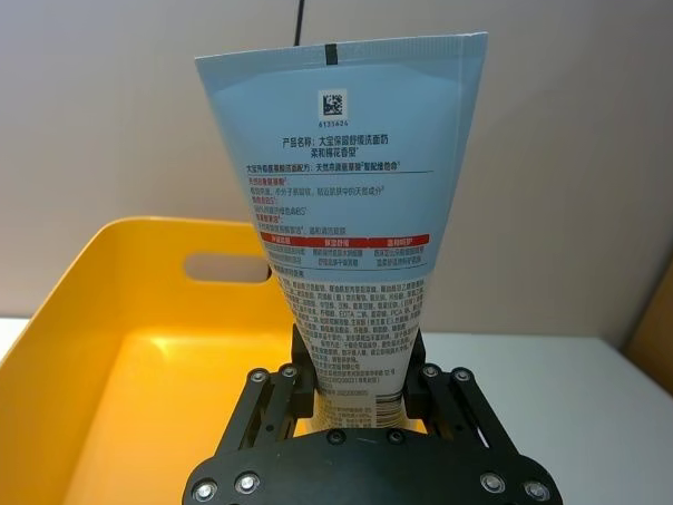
Which is at less depth: the spot at <12, 159> or the spot at <448, 457>?
The spot at <448, 457>
How do the spot at <363, 327> and the spot at <68, 67> compare, which is closer to the camera?
The spot at <363, 327>
depth from camera for the spot at <584, 48>
Answer in meters.
0.391 m
